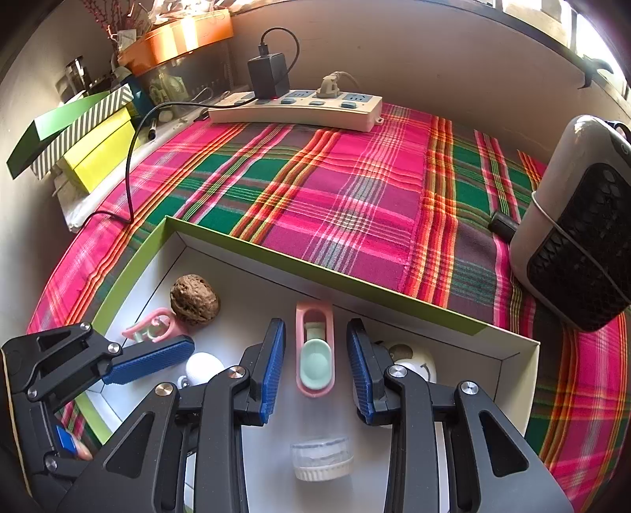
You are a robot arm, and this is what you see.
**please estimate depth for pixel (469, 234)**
0.156 meters.

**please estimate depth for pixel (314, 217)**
0.176 meters.

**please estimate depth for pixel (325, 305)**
0.116 meters.

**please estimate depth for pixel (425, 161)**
0.209 meters.

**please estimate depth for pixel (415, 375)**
0.074 meters.

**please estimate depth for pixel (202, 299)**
0.120 meters.

